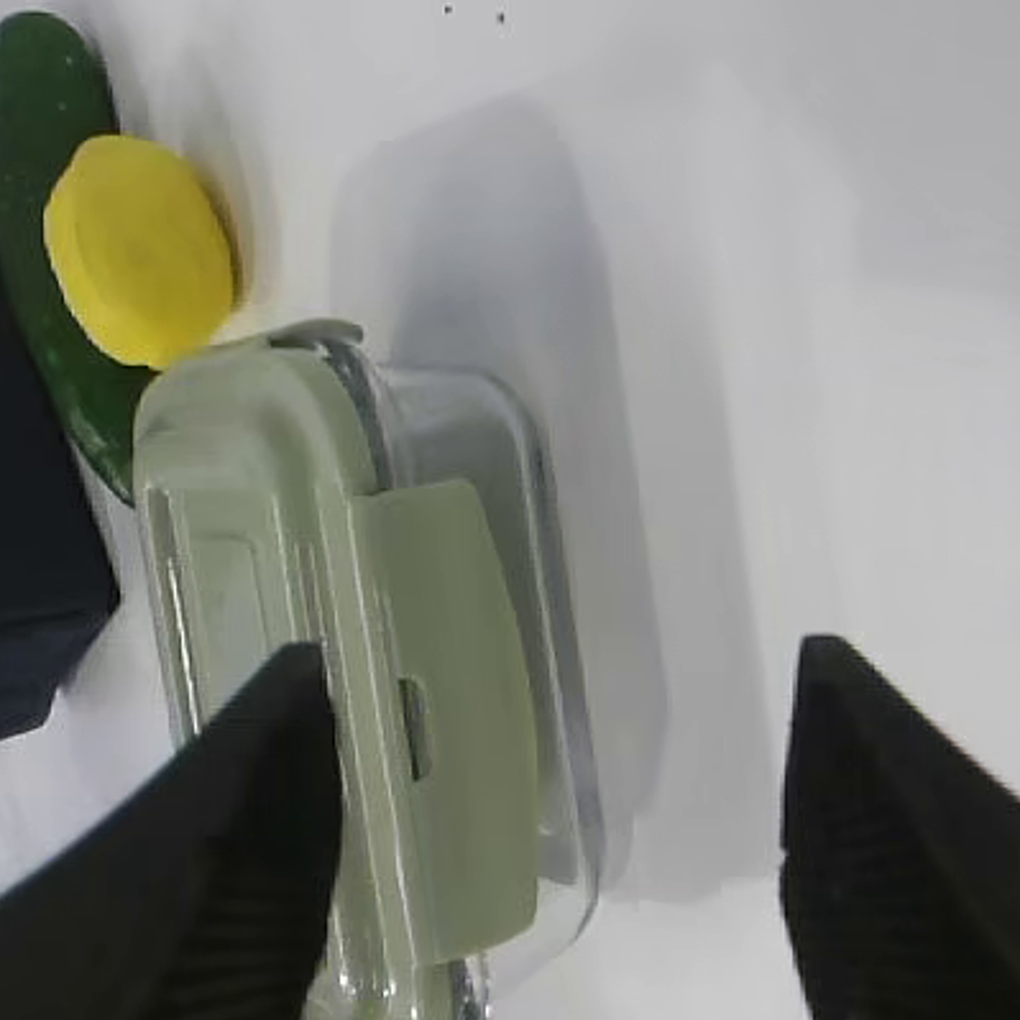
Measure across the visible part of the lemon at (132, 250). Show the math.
True span ≈ 4.5 cm
Opposite edges: (62, 286), (213, 210)
Apparent span = √((213 - 62)² + (286 - 210)²) = 169 px
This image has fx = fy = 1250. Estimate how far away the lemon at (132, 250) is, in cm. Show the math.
Distance = focal length · true span / apparent span = 1250 · 4.5 / 169 = 33.3 cm
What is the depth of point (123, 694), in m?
0.50
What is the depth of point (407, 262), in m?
0.29
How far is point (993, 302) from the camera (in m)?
0.17
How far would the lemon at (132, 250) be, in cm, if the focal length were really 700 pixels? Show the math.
Distance = focal length · true span / apparent span = 700 · 4.5 / 169 = 18.6 cm
